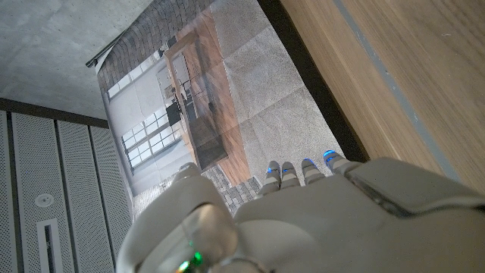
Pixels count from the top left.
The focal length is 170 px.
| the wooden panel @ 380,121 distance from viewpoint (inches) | 13.0 |
